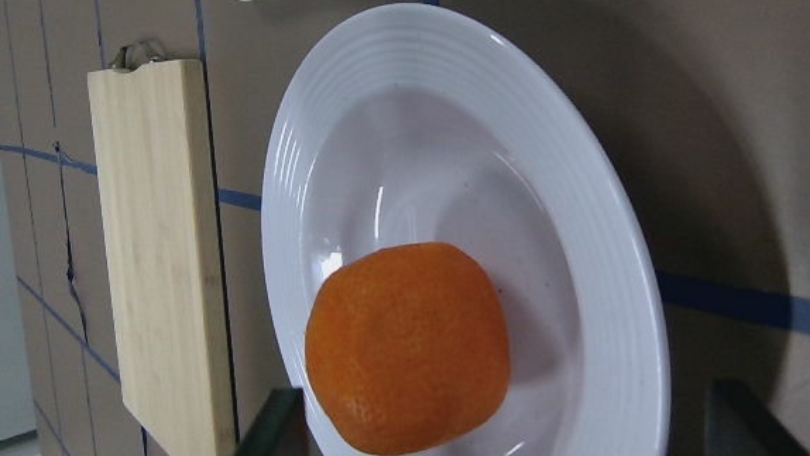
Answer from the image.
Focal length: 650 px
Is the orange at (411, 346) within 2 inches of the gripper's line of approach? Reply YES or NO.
YES.
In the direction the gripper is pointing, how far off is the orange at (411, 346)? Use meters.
0.05
